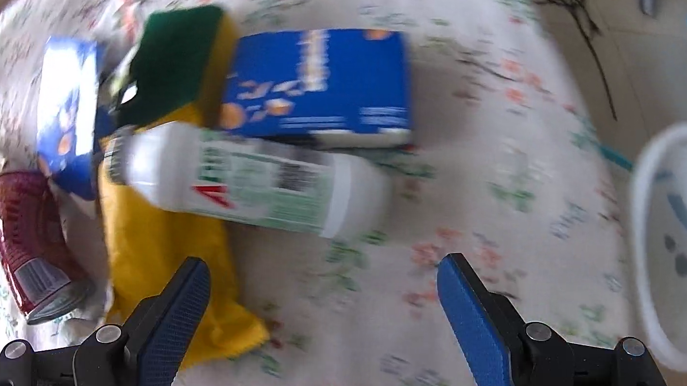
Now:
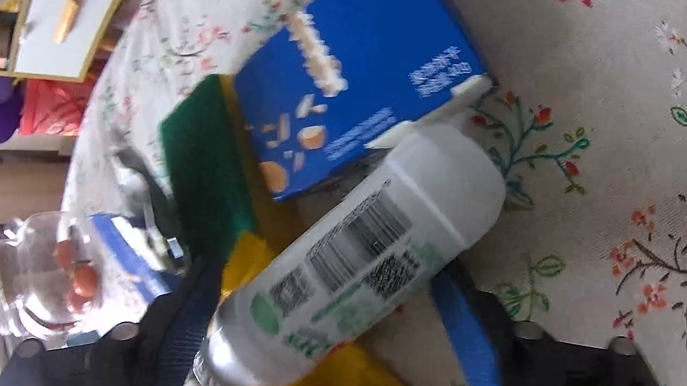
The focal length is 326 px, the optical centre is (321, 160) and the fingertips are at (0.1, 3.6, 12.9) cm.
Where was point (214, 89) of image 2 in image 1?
[210, 22]
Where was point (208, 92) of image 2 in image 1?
[203, 20]
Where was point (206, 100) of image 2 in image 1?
[197, 23]
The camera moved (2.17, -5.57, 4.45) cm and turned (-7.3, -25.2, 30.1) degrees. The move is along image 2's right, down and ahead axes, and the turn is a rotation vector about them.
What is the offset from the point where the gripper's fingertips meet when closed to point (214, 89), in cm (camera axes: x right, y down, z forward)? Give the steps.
Same point in image 1: (210, 22)
Lens distortion: too large to triangulate
Depth by eye ~ 14.6 cm
Right of the camera ~ -5.1 cm
Down from the camera ~ -3.4 cm
Offset = (right, down, depth) - fingertips = (-5.1, -3.4, 14.6) - (0.1, 3.6, 12.9) = (-5.2, -7.0, 1.7) cm
Between the fingers? no
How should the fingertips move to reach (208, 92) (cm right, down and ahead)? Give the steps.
Same point in image 1: (203, 20)
Lens distortion: too large to triangulate
Depth by eye ~ 14.8 cm
Right of the camera ~ -5.4 cm
Down from the camera ~ -3.3 cm
Offset = (right, down, depth) - fingertips = (-5.4, -3.3, 14.8) - (0.1, 3.6, 12.9) = (-5.5, -6.9, 1.9) cm
Between the fingers? no
